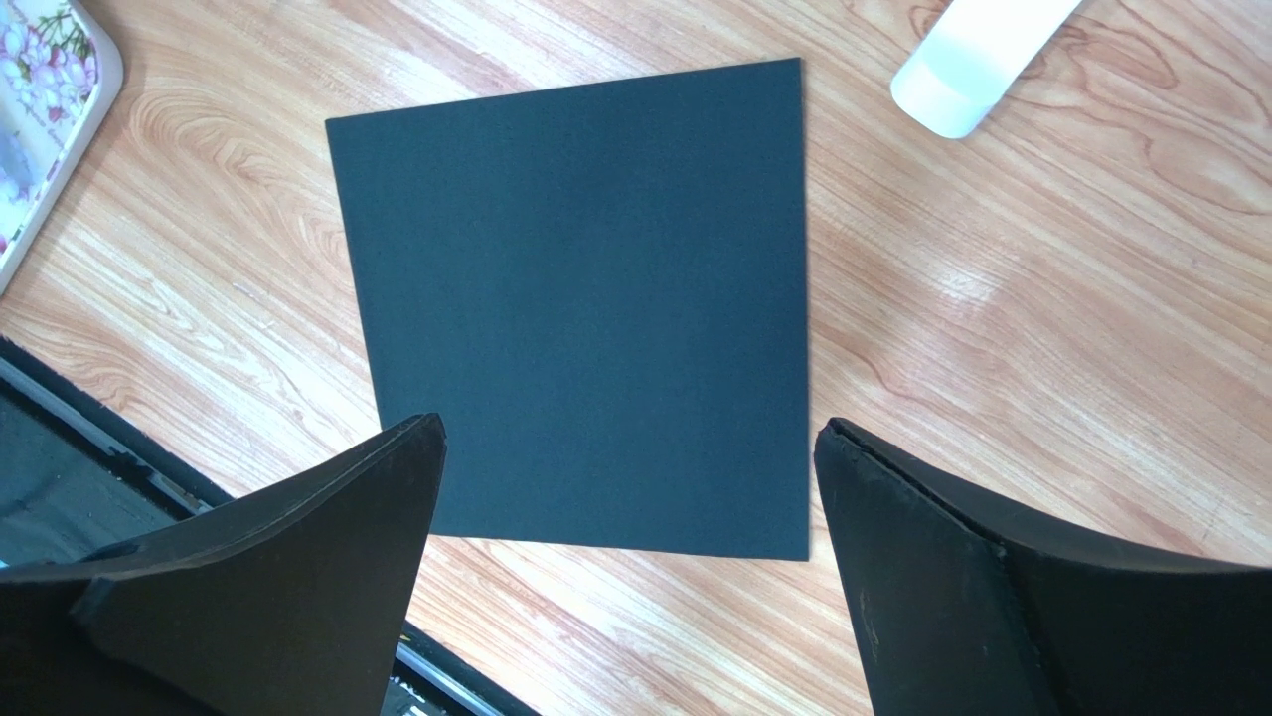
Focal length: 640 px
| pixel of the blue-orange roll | blue-orange roll not visible |
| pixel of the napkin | <582, 297> |
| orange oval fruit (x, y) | not in this picture |
